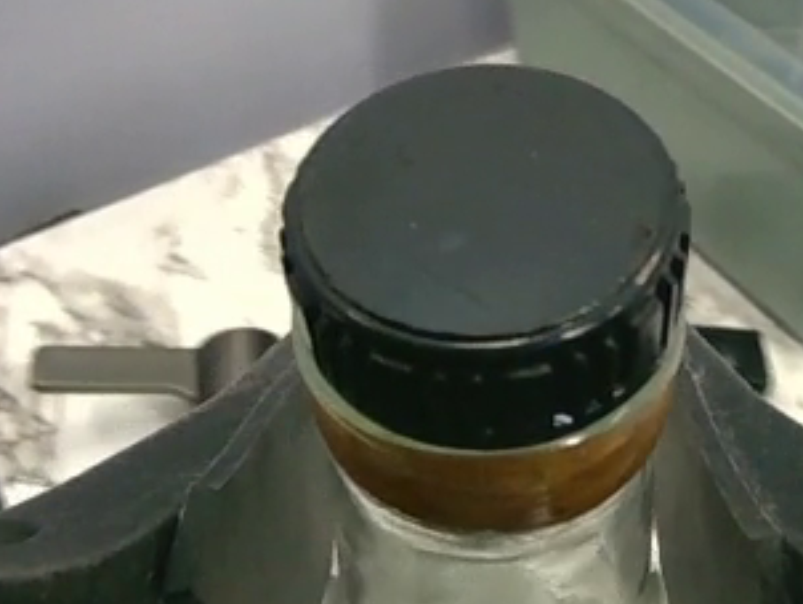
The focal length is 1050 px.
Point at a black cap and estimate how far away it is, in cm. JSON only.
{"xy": [482, 240], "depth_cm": 9.5}
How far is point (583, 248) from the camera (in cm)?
9.4
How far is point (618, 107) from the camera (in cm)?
10.7
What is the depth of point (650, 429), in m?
0.105
